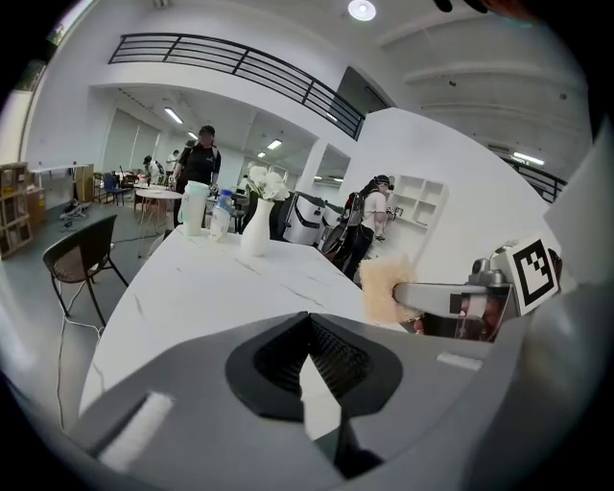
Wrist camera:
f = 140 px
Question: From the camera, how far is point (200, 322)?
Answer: about 0.7 feet

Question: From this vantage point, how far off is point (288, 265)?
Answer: about 1.8 feet

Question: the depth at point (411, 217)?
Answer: about 5.9 feet

